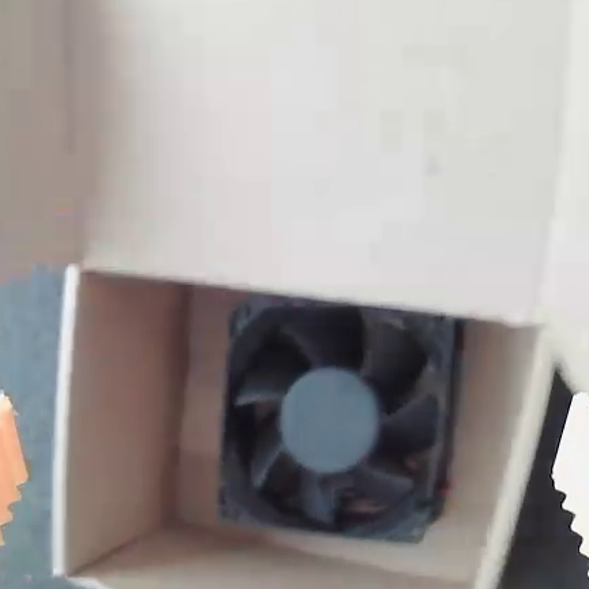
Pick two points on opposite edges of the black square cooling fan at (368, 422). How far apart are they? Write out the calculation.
Actual size ≈ 9.6 cm
Opposite edges: (225, 408), (450, 430)
Size in the image = √((450 - 225)² + (430 - 408)²) = 226 px
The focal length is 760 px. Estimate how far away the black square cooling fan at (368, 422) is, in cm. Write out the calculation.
Distance from the camera = focal length · actual size / size in the image = 760 · 9.6 / 226 = 32.3 cm
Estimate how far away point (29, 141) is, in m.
0.231
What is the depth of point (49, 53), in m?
0.229
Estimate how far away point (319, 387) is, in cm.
30.9
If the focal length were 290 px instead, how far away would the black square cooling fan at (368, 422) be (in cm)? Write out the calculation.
Distance from the camera = focal length · actual size / size in the image = 290 · 9.6 / 226 = 12.3 cm
